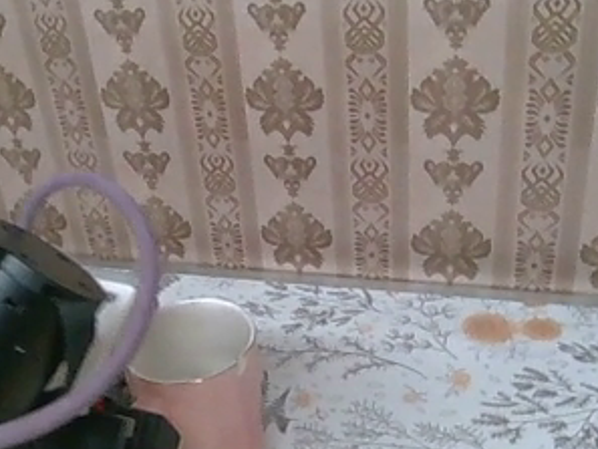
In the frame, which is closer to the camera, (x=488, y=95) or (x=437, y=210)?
(x=488, y=95)

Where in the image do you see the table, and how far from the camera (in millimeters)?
[498,433], 541 millimeters

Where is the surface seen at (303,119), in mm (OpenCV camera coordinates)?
(2, -90, 685)

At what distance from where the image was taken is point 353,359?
619mm

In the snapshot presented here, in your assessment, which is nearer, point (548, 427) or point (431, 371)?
point (548, 427)

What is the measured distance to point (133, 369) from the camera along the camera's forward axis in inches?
18.59

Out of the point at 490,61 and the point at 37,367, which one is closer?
the point at 37,367

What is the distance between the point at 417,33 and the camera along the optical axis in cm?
62.4

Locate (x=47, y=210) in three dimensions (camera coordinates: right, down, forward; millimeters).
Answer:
(-264, -15, 808)

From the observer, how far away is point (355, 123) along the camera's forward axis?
0.675 meters

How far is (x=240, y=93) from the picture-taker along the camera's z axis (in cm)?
68.6

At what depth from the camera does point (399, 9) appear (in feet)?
2.026

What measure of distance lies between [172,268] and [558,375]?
0.374 m

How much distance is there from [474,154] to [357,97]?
4.19 inches

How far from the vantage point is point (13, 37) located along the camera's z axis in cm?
71.2

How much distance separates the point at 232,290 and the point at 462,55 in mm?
281

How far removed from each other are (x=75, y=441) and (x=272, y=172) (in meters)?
0.400

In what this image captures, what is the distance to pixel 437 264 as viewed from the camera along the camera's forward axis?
2.369ft
